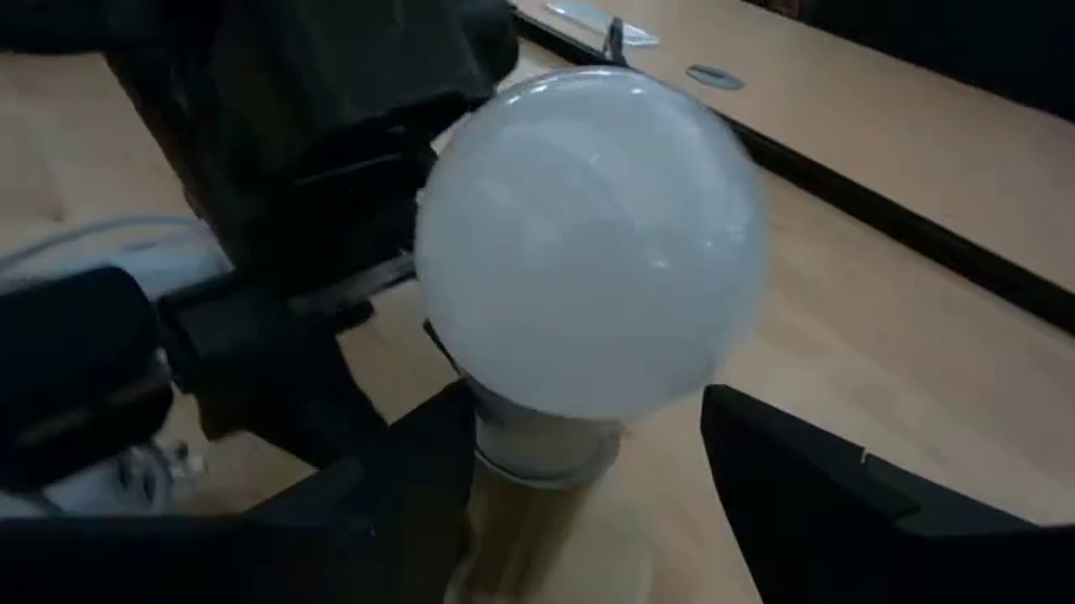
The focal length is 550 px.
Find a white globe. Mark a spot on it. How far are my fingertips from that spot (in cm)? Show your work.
Where the fingertips would meet: at (593, 399), depth ≈ 10.9 cm
White globe: at (592, 252), depth ≈ 7.8 cm
Forward = object depth - fingertip depth = 7.8 - 10.9 = -3.1 cm
Right of the fingertips ≈ -0.3 cm
Down from the fingertips ≈ -2.6 cm
Straight-line distance = √(forward² + right² + down²) = √((-3.1)² + (-0.3)² + (-2.6)²) = 4.1 cm
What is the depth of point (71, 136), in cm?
32.0
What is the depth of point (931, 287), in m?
0.374
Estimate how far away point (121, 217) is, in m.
0.274
